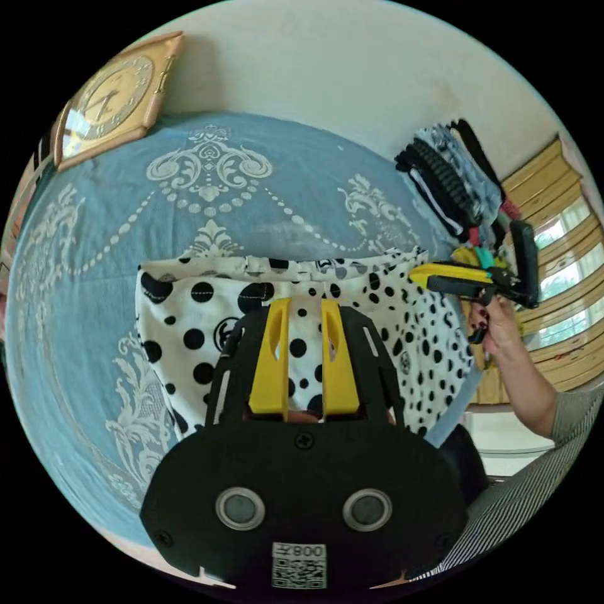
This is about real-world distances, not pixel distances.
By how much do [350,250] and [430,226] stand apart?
60.2 cm

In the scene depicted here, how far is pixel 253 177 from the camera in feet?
1.051

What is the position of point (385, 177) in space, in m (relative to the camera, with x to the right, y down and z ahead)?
(0.365, -0.588, 0.618)

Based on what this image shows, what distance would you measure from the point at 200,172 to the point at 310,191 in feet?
0.854

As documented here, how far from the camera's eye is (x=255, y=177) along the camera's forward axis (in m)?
0.323

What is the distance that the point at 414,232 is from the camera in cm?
55.7

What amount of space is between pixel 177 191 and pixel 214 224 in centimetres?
12.5

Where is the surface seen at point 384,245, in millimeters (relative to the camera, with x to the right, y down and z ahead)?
(220, -173, 443)

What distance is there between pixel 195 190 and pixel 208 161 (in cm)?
11.1

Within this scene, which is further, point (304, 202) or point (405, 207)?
point (405, 207)

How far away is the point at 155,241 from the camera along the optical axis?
21.1 centimetres

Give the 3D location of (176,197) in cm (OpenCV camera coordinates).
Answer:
(-24.4, -20.8, 24.0)

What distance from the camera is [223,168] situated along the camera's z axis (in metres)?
0.296

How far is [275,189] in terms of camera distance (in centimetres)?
33.5

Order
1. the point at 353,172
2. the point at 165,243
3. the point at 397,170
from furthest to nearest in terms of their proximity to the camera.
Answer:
the point at 397,170, the point at 353,172, the point at 165,243

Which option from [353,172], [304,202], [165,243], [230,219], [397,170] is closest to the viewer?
[165,243]

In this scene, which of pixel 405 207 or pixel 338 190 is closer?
pixel 338 190

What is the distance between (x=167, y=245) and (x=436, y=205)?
102.6cm

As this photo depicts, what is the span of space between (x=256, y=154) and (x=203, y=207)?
0.780 ft

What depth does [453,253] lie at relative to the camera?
544 mm

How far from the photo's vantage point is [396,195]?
593mm

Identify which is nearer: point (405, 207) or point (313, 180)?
point (313, 180)

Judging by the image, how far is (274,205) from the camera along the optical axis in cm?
32.3
